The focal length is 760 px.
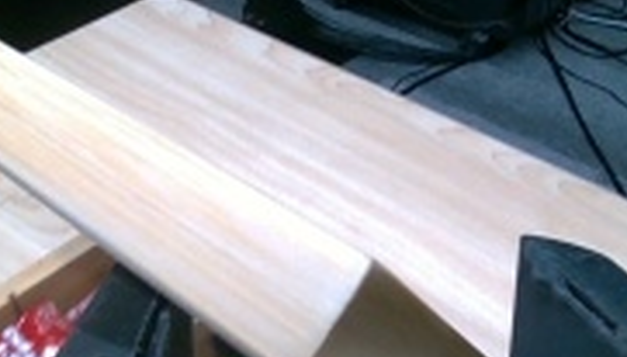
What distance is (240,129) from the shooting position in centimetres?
53.0

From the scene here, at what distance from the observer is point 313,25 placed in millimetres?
1819

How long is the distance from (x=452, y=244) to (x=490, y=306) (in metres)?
0.05

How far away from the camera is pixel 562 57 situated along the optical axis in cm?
182.0

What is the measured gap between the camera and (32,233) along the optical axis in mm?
452

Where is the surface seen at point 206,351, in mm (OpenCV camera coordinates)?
(-46, 75, 317)

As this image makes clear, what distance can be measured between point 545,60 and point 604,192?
4.626ft

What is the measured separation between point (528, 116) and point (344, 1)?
530 mm

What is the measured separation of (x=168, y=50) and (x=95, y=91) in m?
0.07

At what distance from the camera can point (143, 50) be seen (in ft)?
2.02

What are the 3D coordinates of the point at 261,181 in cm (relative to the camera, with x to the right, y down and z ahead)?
(-3.4, 0.3, 48.5)

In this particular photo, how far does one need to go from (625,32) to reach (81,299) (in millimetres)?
1825

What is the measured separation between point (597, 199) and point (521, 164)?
53 mm

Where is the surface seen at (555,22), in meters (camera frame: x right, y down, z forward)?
(0.604, -0.385, 1.932)

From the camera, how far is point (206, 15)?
0.66 meters

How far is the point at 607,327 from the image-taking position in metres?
0.08

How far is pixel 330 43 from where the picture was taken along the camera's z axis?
1.83m

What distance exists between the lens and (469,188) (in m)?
0.48
